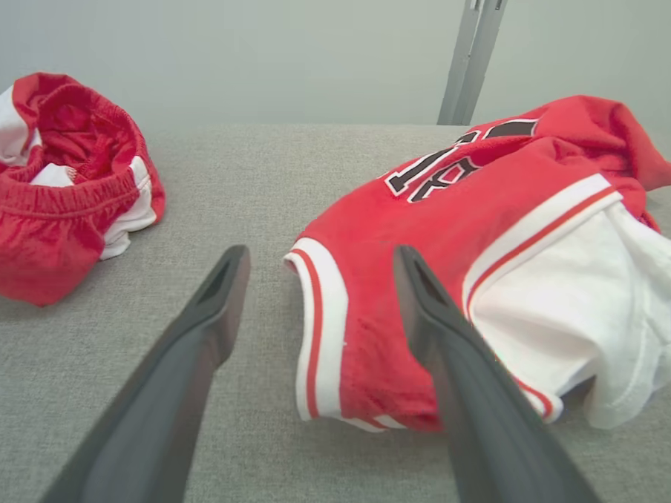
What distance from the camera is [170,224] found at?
26.7 cm

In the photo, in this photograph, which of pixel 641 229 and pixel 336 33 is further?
pixel 336 33

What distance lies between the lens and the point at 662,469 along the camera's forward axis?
17.7 centimetres

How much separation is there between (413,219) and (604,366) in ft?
0.33

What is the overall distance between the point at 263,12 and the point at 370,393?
677 millimetres

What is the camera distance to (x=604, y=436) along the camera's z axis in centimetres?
18.5

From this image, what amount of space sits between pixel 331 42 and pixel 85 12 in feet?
1.43

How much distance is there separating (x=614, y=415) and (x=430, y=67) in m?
0.69

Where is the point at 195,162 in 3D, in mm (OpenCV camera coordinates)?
(-138, -87, 344)

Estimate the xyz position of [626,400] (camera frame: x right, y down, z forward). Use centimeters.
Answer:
(12.4, 6.4, 16.2)

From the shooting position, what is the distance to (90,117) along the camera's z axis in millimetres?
291

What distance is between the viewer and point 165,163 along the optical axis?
0.34m

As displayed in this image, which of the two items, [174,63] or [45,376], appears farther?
[174,63]

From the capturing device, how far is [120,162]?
0.949 ft

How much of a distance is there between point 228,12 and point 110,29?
21.4 centimetres

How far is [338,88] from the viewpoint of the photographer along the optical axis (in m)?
0.70

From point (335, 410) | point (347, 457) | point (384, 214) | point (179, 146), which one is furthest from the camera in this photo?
point (179, 146)

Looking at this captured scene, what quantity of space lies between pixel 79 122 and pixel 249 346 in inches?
10.28

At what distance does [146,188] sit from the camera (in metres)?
0.24

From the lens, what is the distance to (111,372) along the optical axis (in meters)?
0.18

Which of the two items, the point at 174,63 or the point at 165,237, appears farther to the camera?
the point at 174,63

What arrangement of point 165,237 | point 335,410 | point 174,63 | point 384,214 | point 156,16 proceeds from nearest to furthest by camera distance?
point 335,410
point 384,214
point 165,237
point 156,16
point 174,63

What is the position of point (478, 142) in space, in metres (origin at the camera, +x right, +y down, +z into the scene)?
(0.096, -0.073, 0.248)
